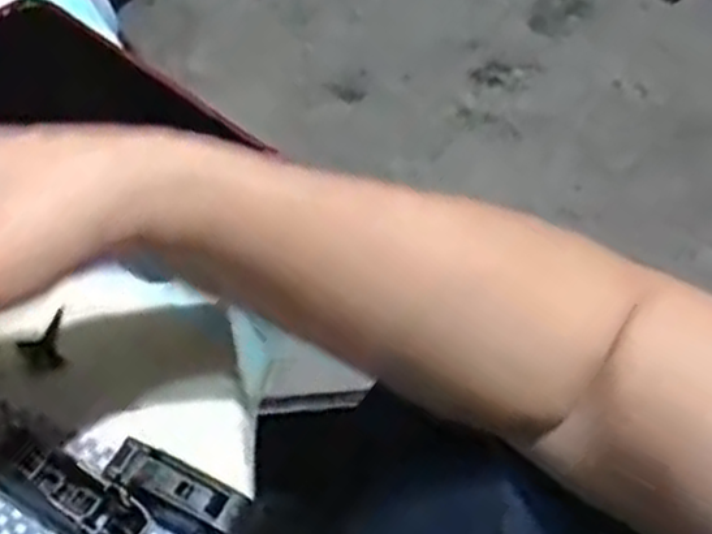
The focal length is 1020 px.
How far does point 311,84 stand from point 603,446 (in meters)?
1.372

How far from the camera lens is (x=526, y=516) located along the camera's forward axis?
389 millimetres

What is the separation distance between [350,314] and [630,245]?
4.083 feet

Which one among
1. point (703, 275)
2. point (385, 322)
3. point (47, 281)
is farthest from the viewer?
point (703, 275)

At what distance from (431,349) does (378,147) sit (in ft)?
4.672

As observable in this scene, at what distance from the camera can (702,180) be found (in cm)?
144.9

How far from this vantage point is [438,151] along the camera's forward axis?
5.759ft

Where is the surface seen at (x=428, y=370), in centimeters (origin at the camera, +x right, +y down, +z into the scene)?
(2.5, 3.5, 34.9)

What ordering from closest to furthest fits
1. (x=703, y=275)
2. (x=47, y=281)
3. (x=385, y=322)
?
(x=47, y=281), (x=385, y=322), (x=703, y=275)

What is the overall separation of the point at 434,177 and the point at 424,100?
6.44 inches

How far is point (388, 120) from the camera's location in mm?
1715

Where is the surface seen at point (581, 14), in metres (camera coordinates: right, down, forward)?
(0.433, -0.486, 2.006)

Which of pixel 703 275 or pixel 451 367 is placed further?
pixel 703 275

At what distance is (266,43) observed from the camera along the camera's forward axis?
5.430 feet

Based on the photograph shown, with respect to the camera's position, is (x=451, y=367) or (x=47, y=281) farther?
(x=451, y=367)

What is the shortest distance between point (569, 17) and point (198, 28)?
0.691 metres

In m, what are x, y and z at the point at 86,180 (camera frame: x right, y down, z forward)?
(-0.072, -0.023, 0.269)

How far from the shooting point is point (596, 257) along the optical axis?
373 millimetres

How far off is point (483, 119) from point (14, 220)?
1497 mm

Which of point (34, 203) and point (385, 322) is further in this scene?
point (385, 322)

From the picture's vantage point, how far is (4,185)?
10.10 inches

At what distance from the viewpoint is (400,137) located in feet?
5.690

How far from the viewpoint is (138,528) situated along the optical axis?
0.322 metres
